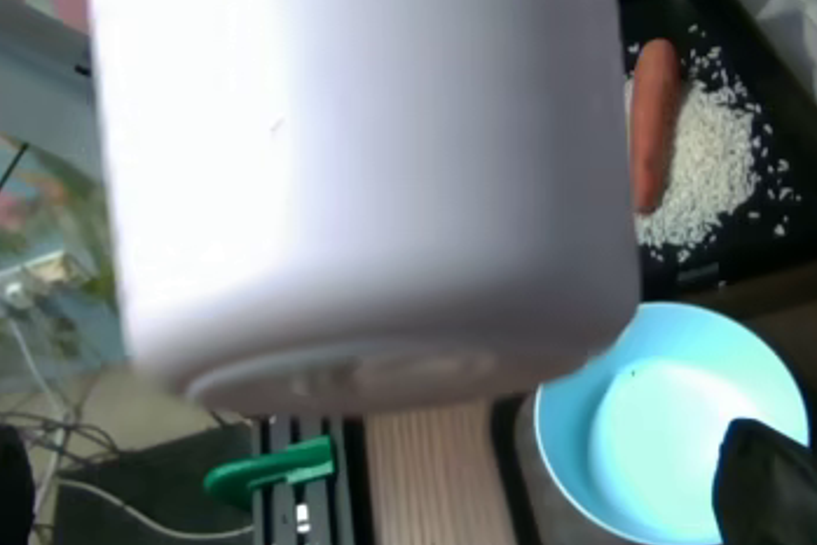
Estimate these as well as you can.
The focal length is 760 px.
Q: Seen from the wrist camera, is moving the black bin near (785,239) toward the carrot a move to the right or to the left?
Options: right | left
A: left
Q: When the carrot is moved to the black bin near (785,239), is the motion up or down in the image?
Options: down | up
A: down
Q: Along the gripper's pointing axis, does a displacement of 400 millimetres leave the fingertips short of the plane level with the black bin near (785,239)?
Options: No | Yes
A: No
